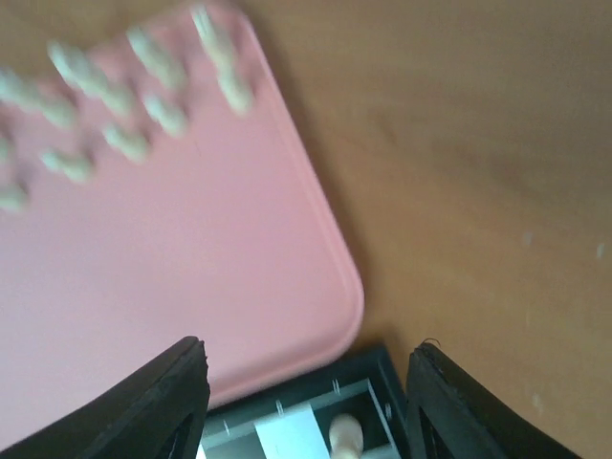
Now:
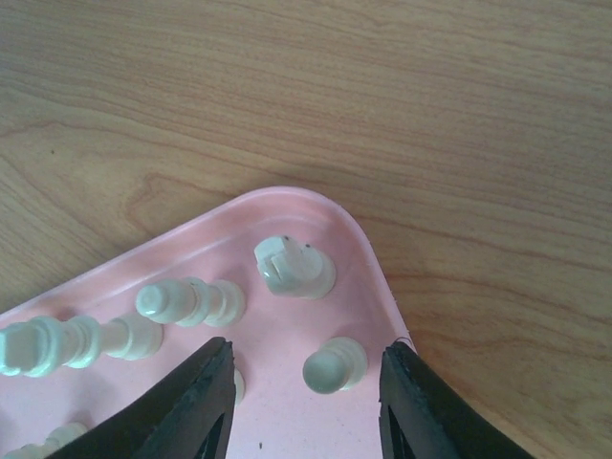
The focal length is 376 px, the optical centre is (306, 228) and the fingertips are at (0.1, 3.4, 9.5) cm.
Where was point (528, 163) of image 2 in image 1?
out of view
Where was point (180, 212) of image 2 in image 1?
[127, 15]
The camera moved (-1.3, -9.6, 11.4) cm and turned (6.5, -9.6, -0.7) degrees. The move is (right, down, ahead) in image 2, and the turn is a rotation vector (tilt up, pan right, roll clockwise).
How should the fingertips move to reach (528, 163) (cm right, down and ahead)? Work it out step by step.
In image 1: out of view, so can't triangulate
Depth: about 11.8 cm
Right of the camera = (x - centre x) * depth / focal length = (528 - 306) * 11.8 / 376 = 7.0 cm
Down from the camera = (y - centre y) * depth / focal length = (163 - 228) * 11.8 / 376 = -2.0 cm
Offset = (right, down, depth) - fingertips = (7.0, -2.0, 11.8) - (0.1, 3.4, 9.5) = (6.9, -5.4, 2.3) cm
If I closed now, would that point be between the fingertips? no
